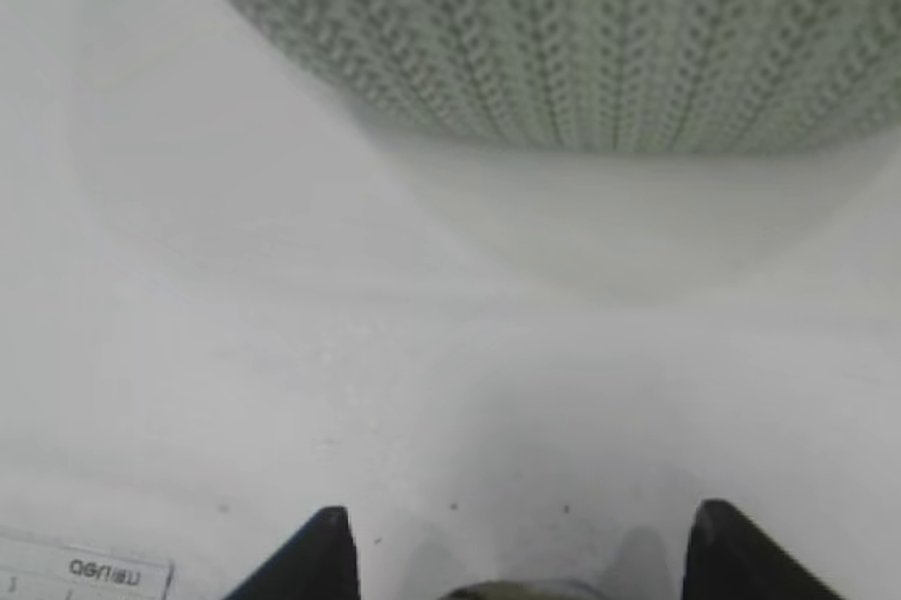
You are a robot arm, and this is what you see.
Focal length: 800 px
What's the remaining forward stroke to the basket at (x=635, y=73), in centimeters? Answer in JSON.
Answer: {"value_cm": 1.3}
